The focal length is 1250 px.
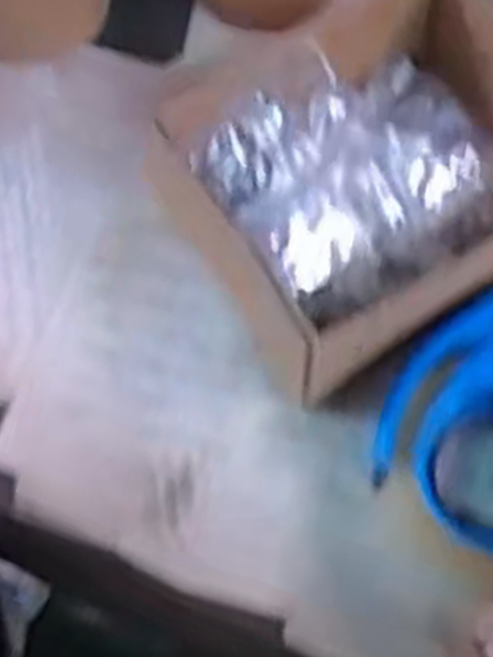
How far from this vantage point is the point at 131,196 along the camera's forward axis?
668 millimetres

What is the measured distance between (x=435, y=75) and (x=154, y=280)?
0.614 feet

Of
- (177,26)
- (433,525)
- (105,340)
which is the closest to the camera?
(433,525)

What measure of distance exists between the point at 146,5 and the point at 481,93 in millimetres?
217

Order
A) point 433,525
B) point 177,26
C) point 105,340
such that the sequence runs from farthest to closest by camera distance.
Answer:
point 177,26 → point 105,340 → point 433,525

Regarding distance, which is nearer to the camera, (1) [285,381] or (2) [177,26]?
(1) [285,381]

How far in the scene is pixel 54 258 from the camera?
2.168 ft

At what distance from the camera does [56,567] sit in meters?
1.123

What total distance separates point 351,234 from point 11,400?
0.625 feet

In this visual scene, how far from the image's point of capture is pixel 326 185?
61.8cm

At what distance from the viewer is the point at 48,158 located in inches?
26.72

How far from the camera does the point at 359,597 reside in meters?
0.581

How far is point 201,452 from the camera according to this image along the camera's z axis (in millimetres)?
622

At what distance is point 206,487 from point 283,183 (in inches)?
6.08

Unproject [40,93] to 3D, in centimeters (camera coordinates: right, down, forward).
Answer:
(-11.6, -13.2, 68.9)

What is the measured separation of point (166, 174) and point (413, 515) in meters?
0.223

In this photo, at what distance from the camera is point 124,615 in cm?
111.8

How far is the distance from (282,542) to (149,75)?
26.6 centimetres

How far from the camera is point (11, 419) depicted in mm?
629

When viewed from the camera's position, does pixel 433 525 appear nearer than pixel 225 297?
Yes

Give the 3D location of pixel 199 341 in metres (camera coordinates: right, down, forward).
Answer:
(-0.024, 0.007, 0.642)

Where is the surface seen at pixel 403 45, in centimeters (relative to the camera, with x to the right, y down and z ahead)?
(8.6, -15.4, 66.9)

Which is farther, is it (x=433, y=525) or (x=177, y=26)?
(x=177, y=26)
